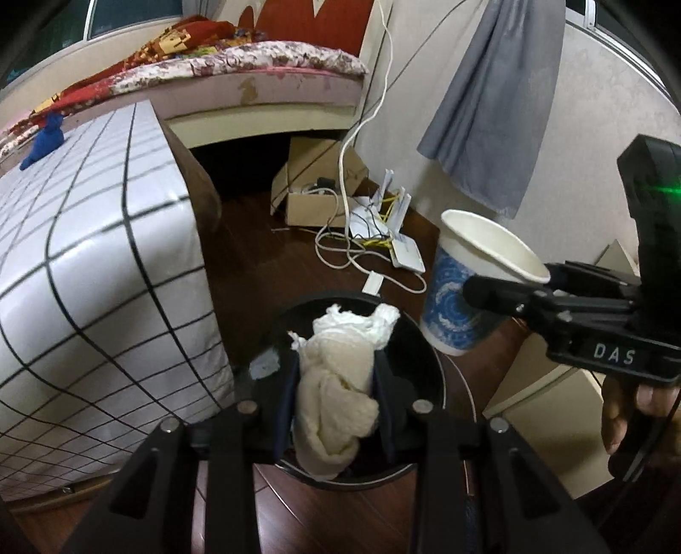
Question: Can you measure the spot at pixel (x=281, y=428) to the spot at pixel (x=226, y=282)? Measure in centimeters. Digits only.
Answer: 61.0

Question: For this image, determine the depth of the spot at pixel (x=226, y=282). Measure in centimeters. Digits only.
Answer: 62.2

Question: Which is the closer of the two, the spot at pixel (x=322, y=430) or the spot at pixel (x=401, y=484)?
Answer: spot at pixel (x=322, y=430)

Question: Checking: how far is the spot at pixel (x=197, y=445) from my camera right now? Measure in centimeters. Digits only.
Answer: 6.1

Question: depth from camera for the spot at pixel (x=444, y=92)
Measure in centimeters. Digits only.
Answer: 57.2

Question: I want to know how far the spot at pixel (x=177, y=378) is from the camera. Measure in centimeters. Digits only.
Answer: 16.9

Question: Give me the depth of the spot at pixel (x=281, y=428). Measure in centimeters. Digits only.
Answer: 7.1

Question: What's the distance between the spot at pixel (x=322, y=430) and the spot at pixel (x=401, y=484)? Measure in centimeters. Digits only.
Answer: 46.5

